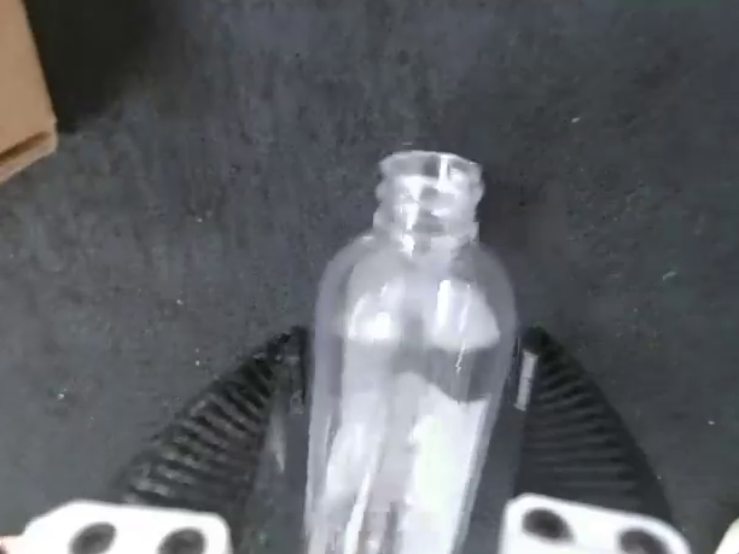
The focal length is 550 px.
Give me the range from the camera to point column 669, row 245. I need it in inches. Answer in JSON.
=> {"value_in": 4.9}
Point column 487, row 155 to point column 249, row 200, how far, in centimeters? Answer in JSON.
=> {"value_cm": 5.5}
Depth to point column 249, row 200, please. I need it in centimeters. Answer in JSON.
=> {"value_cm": 12.9}
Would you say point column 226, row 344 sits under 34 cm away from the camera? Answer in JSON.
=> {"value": true}
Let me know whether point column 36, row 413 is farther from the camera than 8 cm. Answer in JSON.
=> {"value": true}
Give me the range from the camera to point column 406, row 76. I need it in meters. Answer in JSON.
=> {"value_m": 0.110}
